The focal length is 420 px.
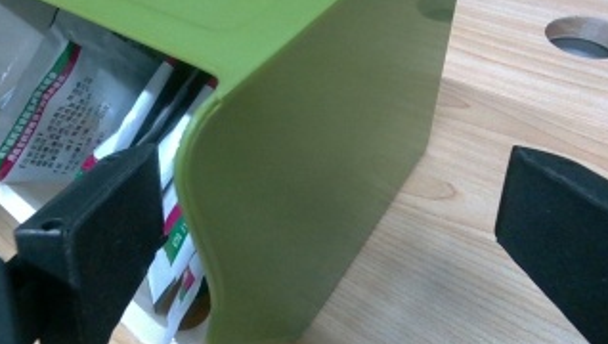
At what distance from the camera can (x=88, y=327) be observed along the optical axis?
2.55 inches

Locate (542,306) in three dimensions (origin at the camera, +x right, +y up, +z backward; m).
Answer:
(0.093, -0.053, -0.168)

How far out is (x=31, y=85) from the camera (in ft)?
0.477

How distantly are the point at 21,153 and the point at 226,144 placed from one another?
119mm

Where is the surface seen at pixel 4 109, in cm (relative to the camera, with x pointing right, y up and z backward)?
(-10.7, 2.2, -14.2)

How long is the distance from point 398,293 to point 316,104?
10.9cm

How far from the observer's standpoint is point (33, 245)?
5.9 centimetres

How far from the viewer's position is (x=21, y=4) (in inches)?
5.65

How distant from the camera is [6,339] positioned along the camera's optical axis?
4.7 cm

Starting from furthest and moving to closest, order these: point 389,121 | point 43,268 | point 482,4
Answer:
point 482,4 → point 389,121 → point 43,268

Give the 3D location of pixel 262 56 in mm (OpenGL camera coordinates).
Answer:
(-8, 21, -75)

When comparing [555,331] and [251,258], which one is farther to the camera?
[555,331]

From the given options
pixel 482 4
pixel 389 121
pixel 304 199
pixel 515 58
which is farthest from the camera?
pixel 482 4

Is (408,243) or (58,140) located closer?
(58,140)

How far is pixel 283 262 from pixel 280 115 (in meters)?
0.050

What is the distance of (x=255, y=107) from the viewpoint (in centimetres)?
7.7

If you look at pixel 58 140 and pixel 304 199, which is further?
pixel 58 140

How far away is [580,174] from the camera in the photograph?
3.16 inches

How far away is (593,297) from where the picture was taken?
7.4cm

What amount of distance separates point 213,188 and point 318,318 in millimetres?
114

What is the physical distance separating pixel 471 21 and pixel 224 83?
277 millimetres

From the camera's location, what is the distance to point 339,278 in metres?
0.176

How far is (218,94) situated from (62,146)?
0.121 meters
